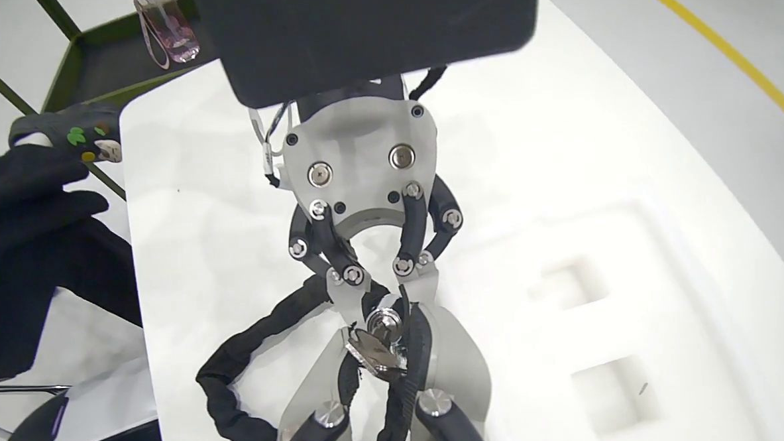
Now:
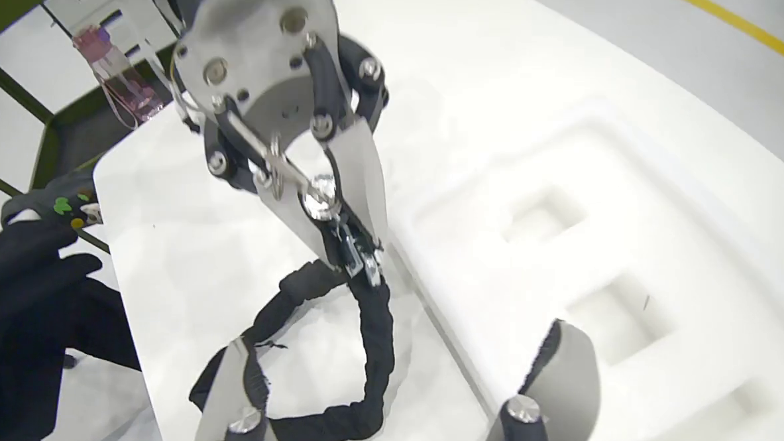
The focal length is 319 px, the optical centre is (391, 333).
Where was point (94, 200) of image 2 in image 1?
[112, 138]
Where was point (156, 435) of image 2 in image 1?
[140, 394]
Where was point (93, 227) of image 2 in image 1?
[105, 164]
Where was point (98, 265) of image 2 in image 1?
[104, 206]
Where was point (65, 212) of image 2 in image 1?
[79, 143]
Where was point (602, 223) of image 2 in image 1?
[621, 303]
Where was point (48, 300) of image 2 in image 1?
[49, 235]
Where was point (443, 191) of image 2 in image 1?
[482, 237]
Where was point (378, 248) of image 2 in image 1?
moved
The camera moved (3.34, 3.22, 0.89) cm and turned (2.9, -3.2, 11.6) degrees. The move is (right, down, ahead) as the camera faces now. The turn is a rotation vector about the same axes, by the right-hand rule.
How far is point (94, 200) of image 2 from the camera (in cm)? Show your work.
Same point in image 1: (112, 138)
Lens distortion: too large to triangulate
Depth by eye ≈ 59.8 cm
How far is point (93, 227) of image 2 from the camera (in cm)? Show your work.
Same point in image 1: (105, 164)
Lens distortion: too large to triangulate
Depth by eye ≈ 79.1 cm
